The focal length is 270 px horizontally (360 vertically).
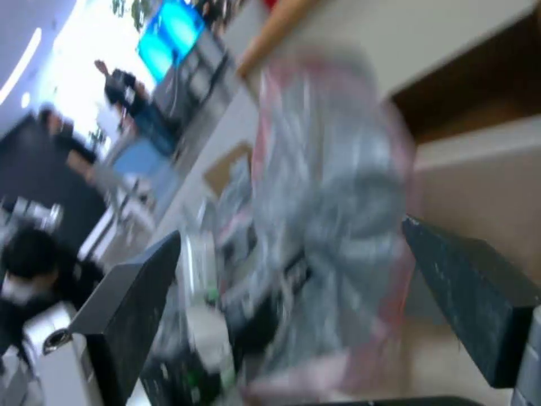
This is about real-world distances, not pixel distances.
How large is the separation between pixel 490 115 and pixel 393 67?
0.29 m

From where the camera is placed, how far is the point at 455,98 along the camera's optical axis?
627 mm

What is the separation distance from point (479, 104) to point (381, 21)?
1.151ft

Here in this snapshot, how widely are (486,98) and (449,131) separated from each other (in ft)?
0.27

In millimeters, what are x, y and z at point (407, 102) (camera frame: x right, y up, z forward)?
(364, 207, 733)

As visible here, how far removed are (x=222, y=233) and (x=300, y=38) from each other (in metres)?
0.76

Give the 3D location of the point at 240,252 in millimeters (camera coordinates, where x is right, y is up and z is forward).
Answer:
(-120, -138, 1065)

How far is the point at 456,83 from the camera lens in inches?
25.68

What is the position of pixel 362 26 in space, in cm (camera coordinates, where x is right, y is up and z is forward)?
(12.7, 18.7, 38.1)

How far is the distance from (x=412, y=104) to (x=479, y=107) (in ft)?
0.56

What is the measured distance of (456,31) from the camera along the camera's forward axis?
349 mm

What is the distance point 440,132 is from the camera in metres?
0.60

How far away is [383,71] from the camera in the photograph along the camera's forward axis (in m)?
0.41

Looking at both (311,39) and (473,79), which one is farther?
(473,79)

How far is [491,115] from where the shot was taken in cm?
53.8

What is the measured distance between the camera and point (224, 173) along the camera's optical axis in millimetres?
1163

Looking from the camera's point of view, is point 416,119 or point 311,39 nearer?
point 311,39

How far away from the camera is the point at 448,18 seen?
13.55 inches

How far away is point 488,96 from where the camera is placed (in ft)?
1.86
